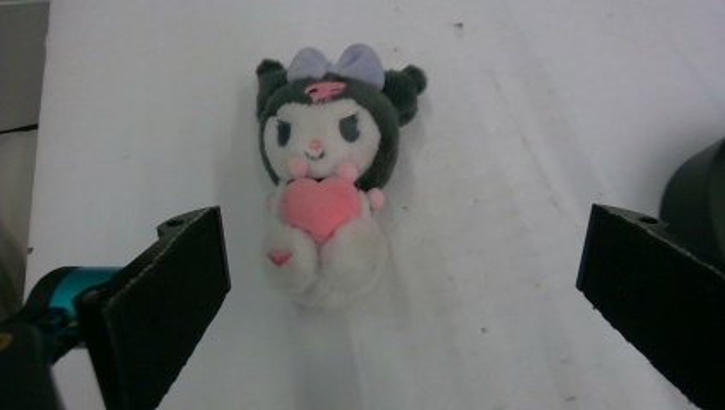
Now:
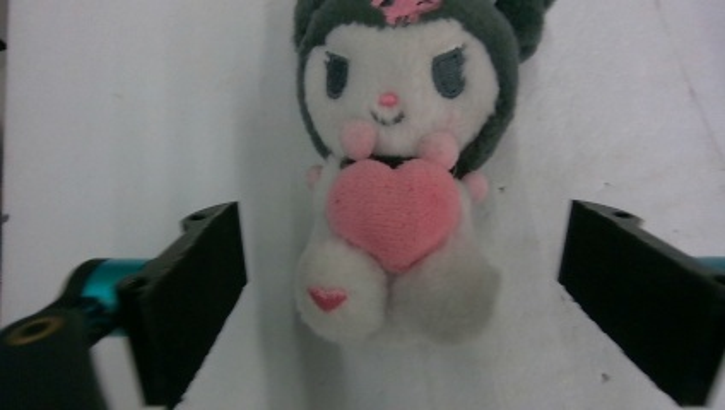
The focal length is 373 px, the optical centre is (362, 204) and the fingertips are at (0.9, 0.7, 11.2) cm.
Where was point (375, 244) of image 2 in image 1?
[307, 222]
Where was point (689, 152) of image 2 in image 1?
[526, 178]
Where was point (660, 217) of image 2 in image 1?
[512, 220]
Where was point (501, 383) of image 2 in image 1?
[412, 341]
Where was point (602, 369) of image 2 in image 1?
[481, 325]
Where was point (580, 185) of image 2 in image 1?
[458, 202]
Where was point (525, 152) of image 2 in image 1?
[419, 183]
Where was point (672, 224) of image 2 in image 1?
[519, 224]
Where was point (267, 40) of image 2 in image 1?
[237, 117]
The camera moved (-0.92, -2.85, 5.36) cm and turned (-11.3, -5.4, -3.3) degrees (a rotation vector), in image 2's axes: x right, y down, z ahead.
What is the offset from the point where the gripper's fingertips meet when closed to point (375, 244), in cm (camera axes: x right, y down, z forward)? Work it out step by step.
Same point in image 1: (307, 222)
Lens distortion: small
Corrected for the turn = (307, 222) rotated by (11.3, 5.4, 3.3) degrees = (343, 146)
Disparity in y = 146 - 244 = -98 px
Pixels from centre = 146 - 204 = -58 px
Depth = (focal length · move down - pixels from centre · move ahead) / disparity = (373 · (-2.85) - (-58) · 5.36) / (-98) = (-1063.05 - (-310.88)) / (-98) = -752.17 / (-98) = 7.7 cm
Right of the camera = (x - centre x) · depth / focal length = (375 - 362) · 7.7 / 373 = 0.3 cm
Down from the camera = (y - centre y) · depth / focal length = (244 - 204) · 7.7 / 373 = 0.8 cm
Offset = (right, down, depth) - fingertips = (0.3, 0.8, 7.7) - (0.9, 0.7, 11.2) = (-0.6, 0.1, -3.5) cm
If I closed now, would that point be between the fingertips? maybe
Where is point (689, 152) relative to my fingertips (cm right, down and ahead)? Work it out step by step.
Same point in image 1: (526, 178)
Lens distortion: small
Corrected for the turn = (526, 178) rotated by (11.3, 5.4, 3.3) degrees = (580, 110)
Disparity in x = 580 - 689 = -109 px
Pixels from centre = 580 - 362 = 218 px
Depth = (focal length · move right - pixels from centre · move ahead) / disparity = (373 · (-0.92) - 218 · 5.36) / (-109) = (-343.16 - 1168.48) / (-109) = -1511.64 / (-109) = 13.9 cm
Right of the camera = (x - centre x) · depth / focal length = (689 - 362) · 13.9 / 373 = 12.2 cm
Down from the camera = (y - centre y) · depth / focal length = (152 - 204) · 13.9 / 373 = -1.9 cm
Offset = (right, down, depth) - fingertips = (12.2, -1.9, 13.9) - (0.9, 0.7, 11.2) = (11.3, -2.6, 2.7) cm
If I closed now, would that point be between the fingertips? no
